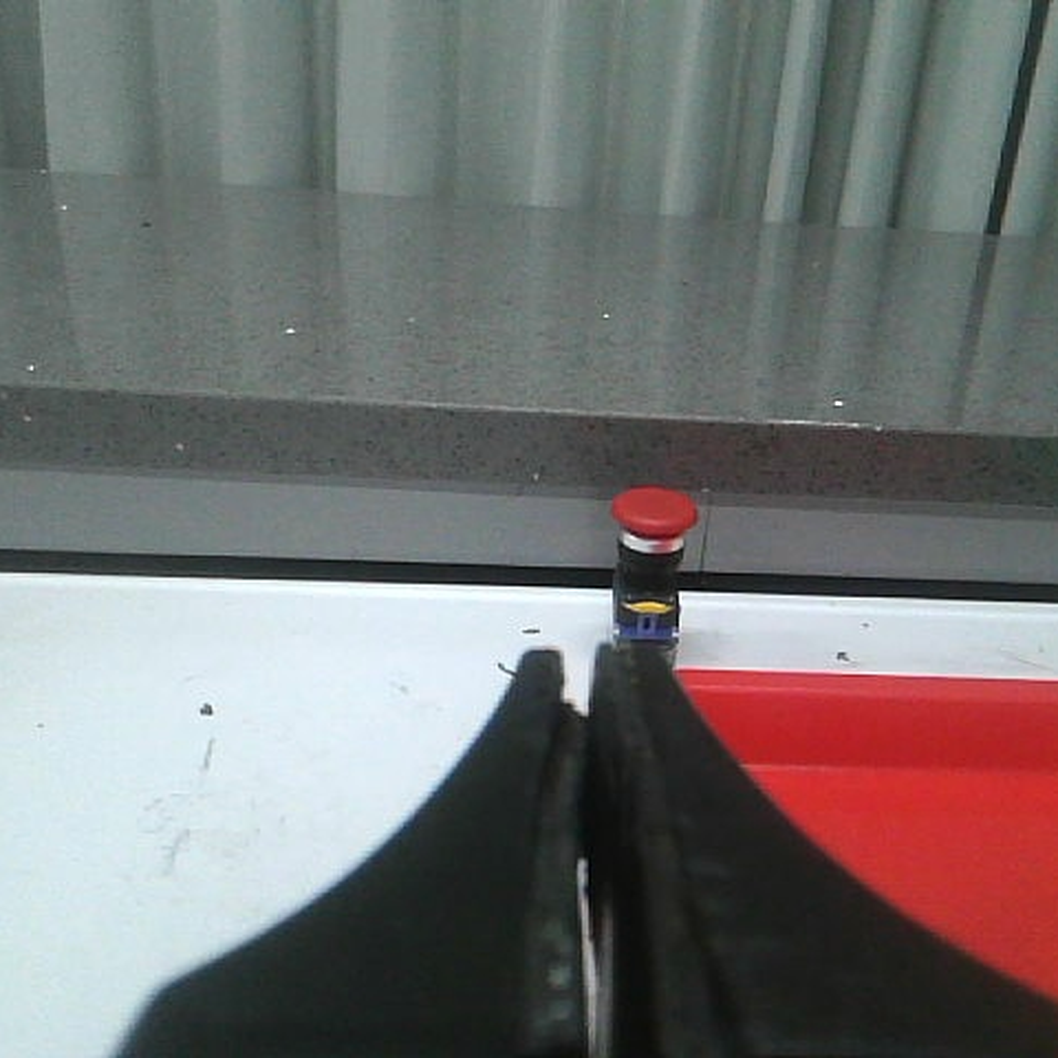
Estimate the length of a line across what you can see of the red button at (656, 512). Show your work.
Real size ≈ 3.7 cm
Edge pixels: (611, 512), (697, 512)
Apparent size = 697 - 611 = 86 px
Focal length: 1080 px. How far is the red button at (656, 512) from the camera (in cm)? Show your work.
Depth = focal length · real size / apparent size = 1080 · 3.7 / 86 = 46.5 cm
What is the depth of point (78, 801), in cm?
38.3
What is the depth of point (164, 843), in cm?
36.8
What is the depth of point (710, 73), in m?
0.988
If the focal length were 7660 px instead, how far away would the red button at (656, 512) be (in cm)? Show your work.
Depth = focal length · real size / apparent size = 7660 · 3.7 / 86 = 329.6 cm
